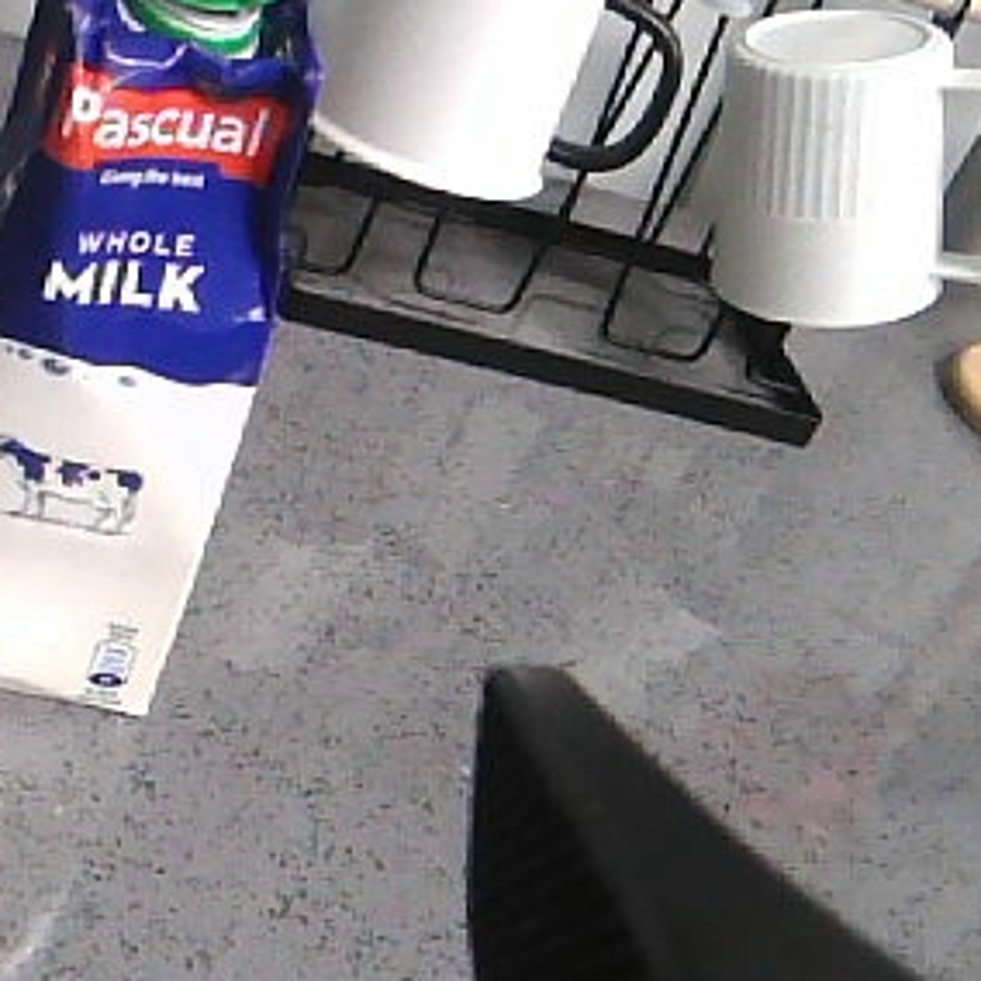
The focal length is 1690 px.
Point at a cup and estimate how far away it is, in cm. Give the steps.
Position in the image: (827, 195)
Opposite edges: (846, 327), (888, 15)
Apparent size = sqrt((888 - 846)^2 + (327 - 15)^2) = 315 px
True size: about 11.3 cm
Distance from the camera = focal length * true size / apparent size = 1690 * 11.3 / 315 = 60.6 cm
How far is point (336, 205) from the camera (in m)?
0.719
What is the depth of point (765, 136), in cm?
60.9
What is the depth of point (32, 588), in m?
0.406
